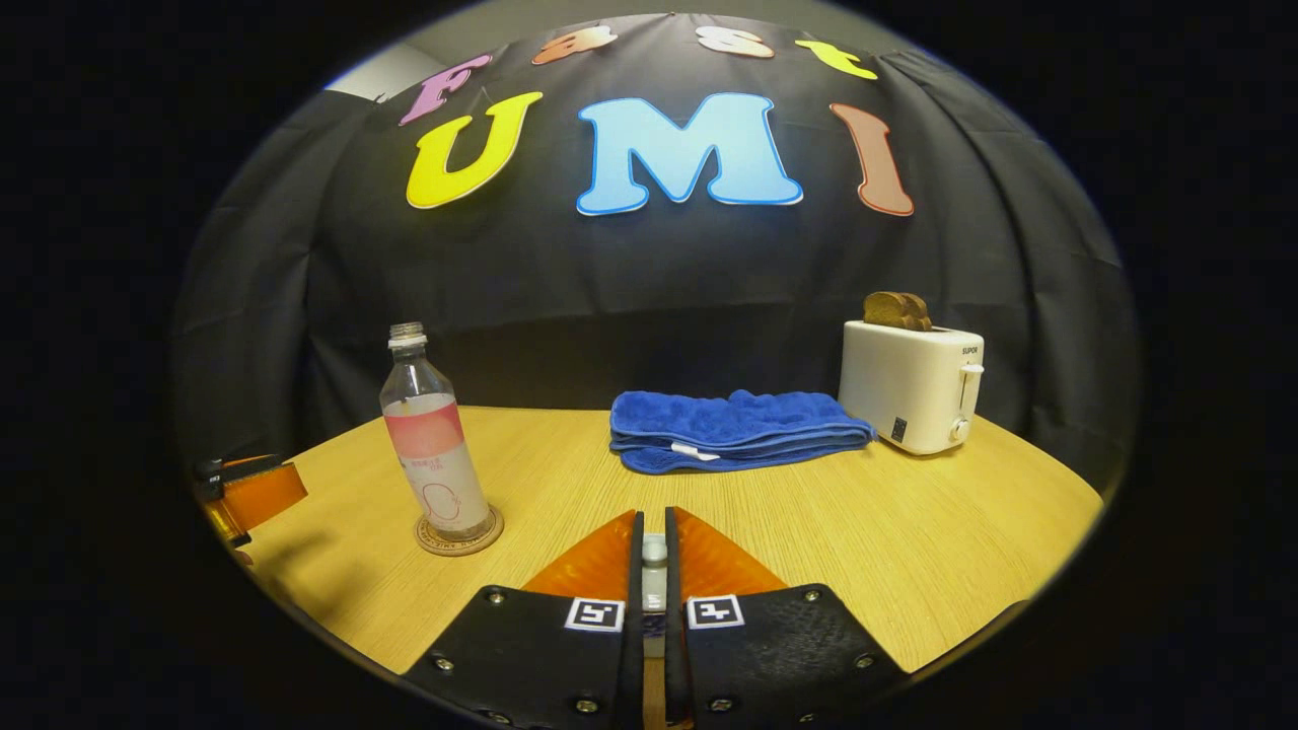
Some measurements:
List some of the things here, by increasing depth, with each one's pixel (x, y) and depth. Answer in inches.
- clear plastic bottle: [419, 405]; 7.2 in
- round brown coaster: [426, 535]; 8.0 in
- blue towel: [652, 433]; 15.4 in
- blue letter M: [750, 171]; 17.8 in

